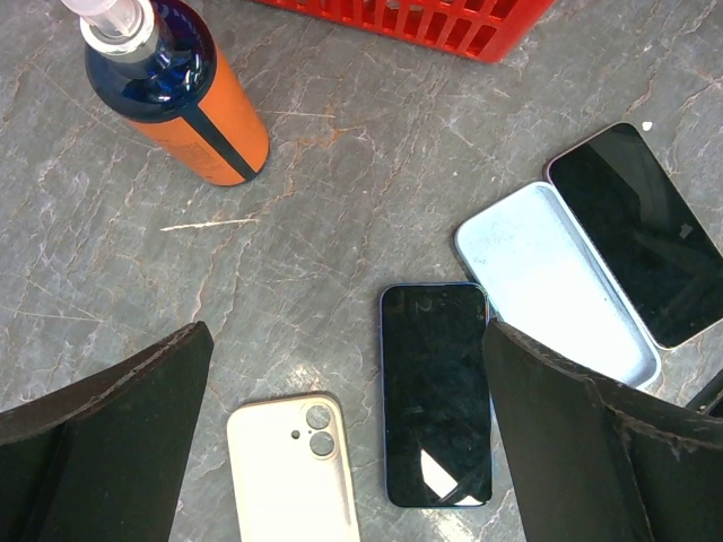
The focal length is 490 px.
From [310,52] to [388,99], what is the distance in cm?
6.5

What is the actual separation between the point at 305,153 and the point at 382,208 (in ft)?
0.22

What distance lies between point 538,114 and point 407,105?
9.1cm

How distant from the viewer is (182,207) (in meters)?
0.34

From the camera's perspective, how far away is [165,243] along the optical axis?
33.7 cm

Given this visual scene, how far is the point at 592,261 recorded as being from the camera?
0.33 meters

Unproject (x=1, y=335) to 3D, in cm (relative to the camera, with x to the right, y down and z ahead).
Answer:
(-25.2, 4.6, 33.4)

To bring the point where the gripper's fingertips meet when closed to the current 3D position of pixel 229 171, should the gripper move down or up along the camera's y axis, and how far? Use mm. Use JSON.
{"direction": "up", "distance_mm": 81}

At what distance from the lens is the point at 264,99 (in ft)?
1.12

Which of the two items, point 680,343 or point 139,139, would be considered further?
point 139,139

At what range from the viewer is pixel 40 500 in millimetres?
67

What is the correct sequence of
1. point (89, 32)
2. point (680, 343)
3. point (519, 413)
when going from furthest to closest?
point (680, 343) > point (89, 32) > point (519, 413)

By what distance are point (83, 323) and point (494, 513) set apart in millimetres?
308

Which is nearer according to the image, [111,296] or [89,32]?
[89,32]

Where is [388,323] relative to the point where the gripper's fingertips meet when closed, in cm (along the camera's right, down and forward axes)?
(2.2, 1.6, 17.5)

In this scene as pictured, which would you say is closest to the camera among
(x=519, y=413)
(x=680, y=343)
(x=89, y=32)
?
(x=519, y=413)

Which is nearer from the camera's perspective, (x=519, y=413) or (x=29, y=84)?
(x=519, y=413)

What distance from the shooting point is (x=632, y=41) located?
1.121 feet

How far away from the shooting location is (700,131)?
337mm

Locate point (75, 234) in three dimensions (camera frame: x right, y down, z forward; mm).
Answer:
(-202, -26, 338)

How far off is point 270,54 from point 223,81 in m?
0.14

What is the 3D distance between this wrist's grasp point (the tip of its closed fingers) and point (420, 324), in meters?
0.18

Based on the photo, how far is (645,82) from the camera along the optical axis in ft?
1.11

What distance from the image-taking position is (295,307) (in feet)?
1.09

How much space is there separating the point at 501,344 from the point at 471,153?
23.1 centimetres

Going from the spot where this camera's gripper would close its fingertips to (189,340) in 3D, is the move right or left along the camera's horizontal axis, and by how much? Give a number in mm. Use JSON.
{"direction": "left", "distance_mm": 41}

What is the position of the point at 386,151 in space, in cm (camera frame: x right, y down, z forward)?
(1.7, -8.3, 33.9)
